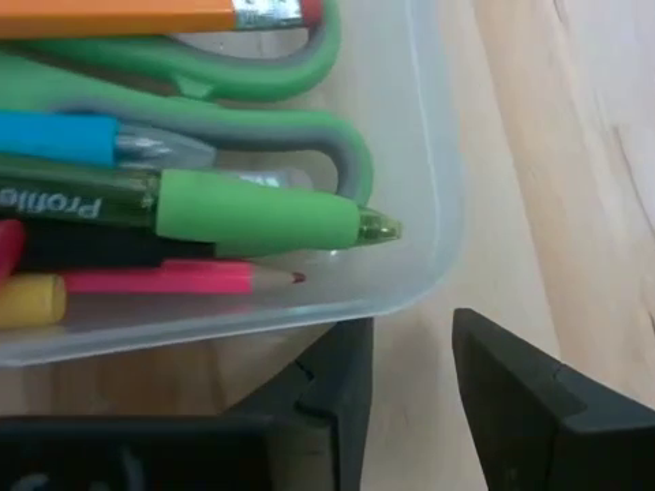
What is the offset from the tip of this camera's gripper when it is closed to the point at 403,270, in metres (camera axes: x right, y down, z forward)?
(-0.002, -0.013, 0.005)

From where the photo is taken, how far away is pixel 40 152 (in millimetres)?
82

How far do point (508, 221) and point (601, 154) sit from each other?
0.048 metres

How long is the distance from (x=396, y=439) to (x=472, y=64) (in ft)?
0.353

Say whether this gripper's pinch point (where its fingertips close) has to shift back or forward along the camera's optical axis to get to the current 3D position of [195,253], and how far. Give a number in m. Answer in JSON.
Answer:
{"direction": "back", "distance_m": 0.022}

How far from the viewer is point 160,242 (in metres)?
0.085

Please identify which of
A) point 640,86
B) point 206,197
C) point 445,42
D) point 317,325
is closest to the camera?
point 206,197

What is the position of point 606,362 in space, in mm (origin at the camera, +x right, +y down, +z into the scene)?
(84, 35, 126)

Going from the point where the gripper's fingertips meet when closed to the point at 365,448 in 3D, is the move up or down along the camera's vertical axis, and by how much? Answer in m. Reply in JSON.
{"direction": "down", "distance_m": 0.023}

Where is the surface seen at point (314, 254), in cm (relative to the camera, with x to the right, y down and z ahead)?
(-0.3, 0.2, 10.6)

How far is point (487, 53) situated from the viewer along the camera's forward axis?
133mm

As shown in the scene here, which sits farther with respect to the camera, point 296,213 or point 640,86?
point 640,86

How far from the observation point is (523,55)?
0.137 m

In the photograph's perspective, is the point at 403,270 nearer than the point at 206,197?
No

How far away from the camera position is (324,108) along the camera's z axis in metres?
0.114

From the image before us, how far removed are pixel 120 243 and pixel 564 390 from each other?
0.255 feet

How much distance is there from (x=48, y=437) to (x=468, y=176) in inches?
4.38

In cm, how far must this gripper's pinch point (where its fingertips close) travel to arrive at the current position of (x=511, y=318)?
3.2

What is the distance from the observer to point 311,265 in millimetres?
106

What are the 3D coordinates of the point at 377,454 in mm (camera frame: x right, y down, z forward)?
(12, 49, 102)

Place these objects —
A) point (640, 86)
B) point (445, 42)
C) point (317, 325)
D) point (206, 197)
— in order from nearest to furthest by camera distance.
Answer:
1. point (206, 197)
2. point (317, 325)
3. point (445, 42)
4. point (640, 86)

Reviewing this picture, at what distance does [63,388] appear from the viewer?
8.9 cm

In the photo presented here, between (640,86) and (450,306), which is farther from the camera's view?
(640,86)

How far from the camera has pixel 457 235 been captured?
0.387 ft

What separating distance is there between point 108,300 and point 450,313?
3.09 inches

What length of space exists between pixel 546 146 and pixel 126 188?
11.8cm

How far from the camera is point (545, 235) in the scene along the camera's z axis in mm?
127
